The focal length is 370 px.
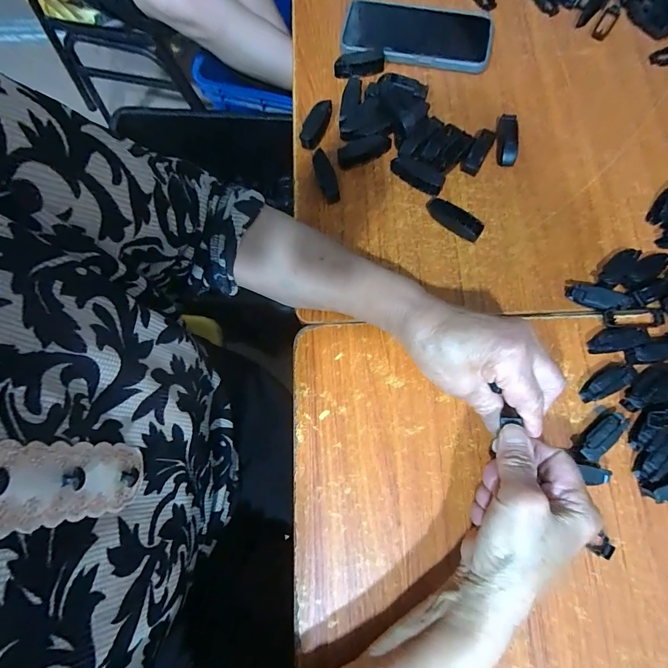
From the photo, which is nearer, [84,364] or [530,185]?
[84,364]

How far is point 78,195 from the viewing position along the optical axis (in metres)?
0.22

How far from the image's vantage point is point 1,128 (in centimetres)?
19.1

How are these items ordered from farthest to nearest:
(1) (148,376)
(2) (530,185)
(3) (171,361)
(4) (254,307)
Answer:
(4) (254,307), (2) (530,185), (3) (171,361), (1) (148,376)

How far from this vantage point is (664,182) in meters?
0.37

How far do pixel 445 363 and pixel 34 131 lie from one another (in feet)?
0.87

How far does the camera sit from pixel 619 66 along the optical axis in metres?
0.42

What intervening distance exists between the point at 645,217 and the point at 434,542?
37.6 centimetres

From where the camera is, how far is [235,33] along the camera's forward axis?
59.7cm

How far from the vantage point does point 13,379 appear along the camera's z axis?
0.18 meters

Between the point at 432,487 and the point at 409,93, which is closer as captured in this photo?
the point at 432,487

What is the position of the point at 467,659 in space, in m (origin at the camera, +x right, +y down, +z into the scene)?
(0.077, 0.188, 0.197)

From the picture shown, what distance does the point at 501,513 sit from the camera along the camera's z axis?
0.690ft

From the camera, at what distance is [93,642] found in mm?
186

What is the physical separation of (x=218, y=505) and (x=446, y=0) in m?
0.61

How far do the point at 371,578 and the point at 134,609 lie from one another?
6.35 inches

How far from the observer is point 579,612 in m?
0.26

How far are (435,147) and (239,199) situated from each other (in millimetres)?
202

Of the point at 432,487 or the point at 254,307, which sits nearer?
the point at 432,487

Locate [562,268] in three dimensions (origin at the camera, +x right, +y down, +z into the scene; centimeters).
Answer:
(22.1, -6.1, 34.3)

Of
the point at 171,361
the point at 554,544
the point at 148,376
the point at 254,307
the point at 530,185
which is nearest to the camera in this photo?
the point at 554,544

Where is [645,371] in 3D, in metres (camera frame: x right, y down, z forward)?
(0.277, 0.034, 0.305)

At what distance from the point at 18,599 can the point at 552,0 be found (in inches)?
27.79
